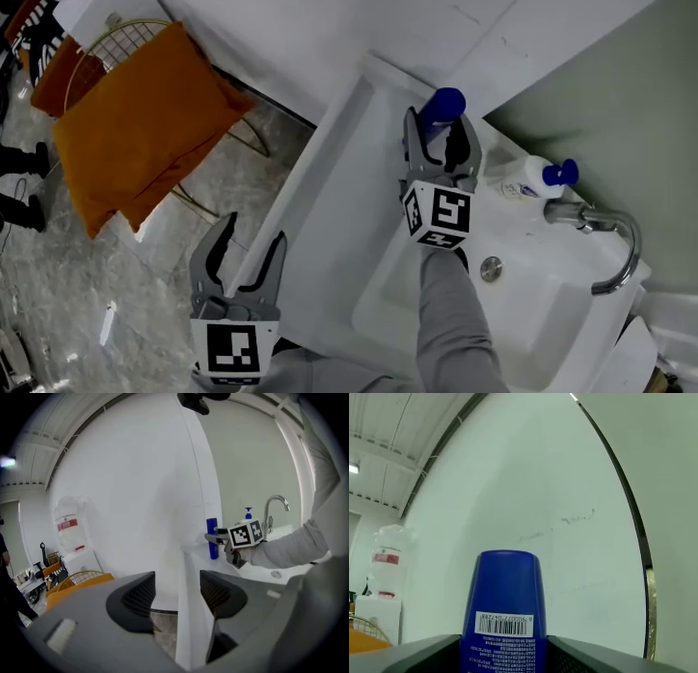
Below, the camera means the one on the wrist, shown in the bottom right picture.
The surface at (492,501) closer than 17 inches to the lens?

Yes.

Find the depth of the surface at (503,559). (Unit: inches) Just the number.

3.3

What is the distance between the camera and the surface at (634,600), in inches? Just the number.

4.2

what depth is the surface at (608,473) at
(Unit: inches) Just the number.

6.8

Give me the difference in range between the surface at (423,500) and the surface at (452,591), the first being farther. (Unit: inches) Just the number.

34.1

